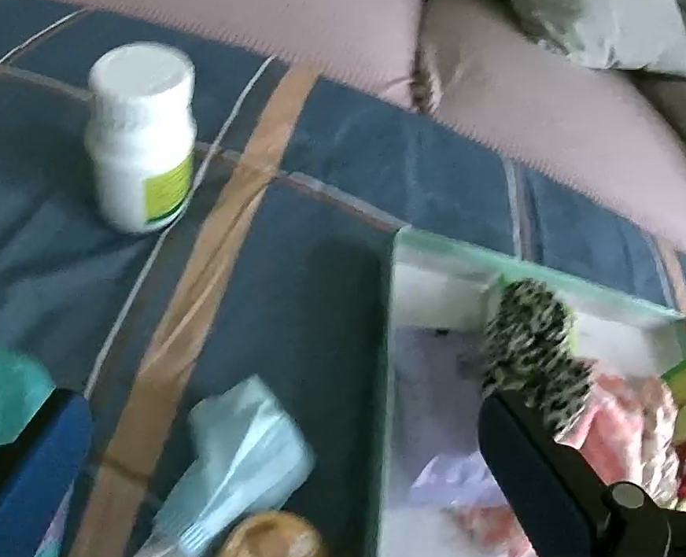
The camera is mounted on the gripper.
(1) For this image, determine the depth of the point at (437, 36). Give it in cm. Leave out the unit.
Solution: 62.2
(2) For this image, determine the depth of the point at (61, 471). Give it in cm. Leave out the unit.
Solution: 8.2
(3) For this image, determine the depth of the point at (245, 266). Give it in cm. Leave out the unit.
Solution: 26.8
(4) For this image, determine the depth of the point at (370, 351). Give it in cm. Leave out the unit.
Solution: 26.5
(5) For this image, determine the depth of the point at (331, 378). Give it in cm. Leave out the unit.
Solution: 24.9
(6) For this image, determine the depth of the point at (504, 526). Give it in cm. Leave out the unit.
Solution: 21.8
